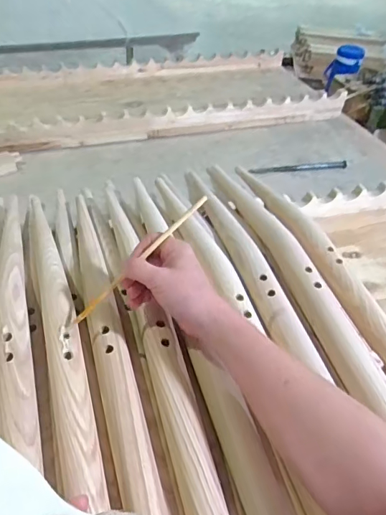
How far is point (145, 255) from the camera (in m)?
0.479
